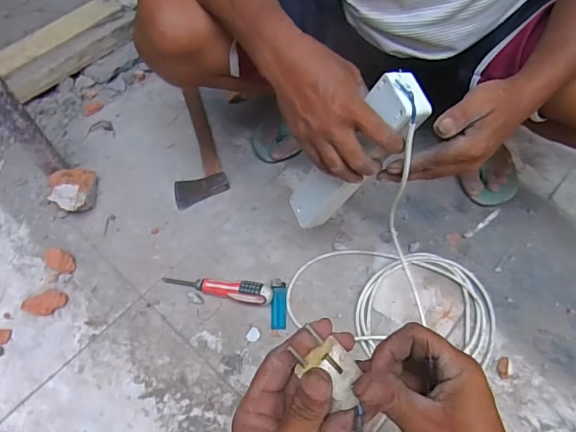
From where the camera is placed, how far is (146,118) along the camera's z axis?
36.62 inches

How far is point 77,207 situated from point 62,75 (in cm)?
36.3

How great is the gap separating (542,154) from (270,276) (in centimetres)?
56.6

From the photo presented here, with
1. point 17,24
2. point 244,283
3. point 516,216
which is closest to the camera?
point 244,283

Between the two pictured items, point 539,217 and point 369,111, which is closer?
point 369,111

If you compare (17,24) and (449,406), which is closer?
(449,406)

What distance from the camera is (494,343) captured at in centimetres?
66.3

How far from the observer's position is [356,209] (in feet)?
2.612

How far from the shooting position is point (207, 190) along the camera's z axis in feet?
2.682

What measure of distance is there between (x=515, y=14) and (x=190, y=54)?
43.9 cm

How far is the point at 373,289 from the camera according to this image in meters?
0.709

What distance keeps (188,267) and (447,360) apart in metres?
0.531

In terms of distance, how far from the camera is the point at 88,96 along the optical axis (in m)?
0.972

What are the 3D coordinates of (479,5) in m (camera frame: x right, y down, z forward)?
(0.246, -0.272, 0.579)

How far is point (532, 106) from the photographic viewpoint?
0.478m

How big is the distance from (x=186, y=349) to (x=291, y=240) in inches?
9.60

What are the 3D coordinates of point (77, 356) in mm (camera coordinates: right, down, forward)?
(-318, 212, 678)

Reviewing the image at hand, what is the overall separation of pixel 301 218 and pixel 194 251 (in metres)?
0.221

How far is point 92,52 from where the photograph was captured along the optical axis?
0.985 m

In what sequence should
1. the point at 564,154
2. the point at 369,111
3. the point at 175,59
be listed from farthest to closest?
the point at 564,154 → the point at 175,59 → the point at 369,111

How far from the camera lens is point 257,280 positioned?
72.7 centimetres

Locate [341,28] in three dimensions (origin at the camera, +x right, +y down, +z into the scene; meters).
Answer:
(0.077, -0.271, 0.648)

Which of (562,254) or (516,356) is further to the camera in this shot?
(562,254)
